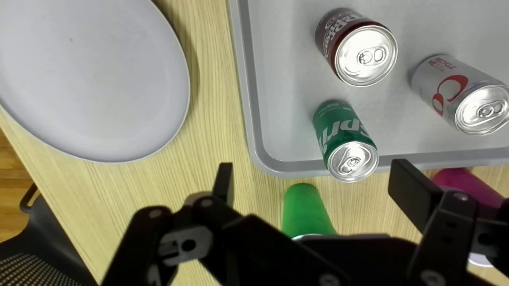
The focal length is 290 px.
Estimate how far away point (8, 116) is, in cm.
41.2
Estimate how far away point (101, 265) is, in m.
0.579
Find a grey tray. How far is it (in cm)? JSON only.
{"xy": [288, 80], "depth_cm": 37.4}
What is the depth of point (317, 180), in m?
0.458
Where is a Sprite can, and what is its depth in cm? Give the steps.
Position in the image: (345, 142)
Endpoints: (321, 152), (365, 129)
Span in the image = √((365 - 321)² + (152 - 129)²) = 50 px
Real span ≈ 5.3 cm
Depth = focal length · real span / span in the image = 290 · 5.3 / 50 = 30.7 cm
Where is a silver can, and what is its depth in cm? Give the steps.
Position in the image: (463, 93)
Endpoints: (448, 122), (475, 68)
Span in the image = √((475 - 448)² + (122 - 68)²) = 60 px
Real span ≈ 6.1 cm
Depth = focal length · real span / span in the image = 290 · 6.1 / 60 = 29.5 cm
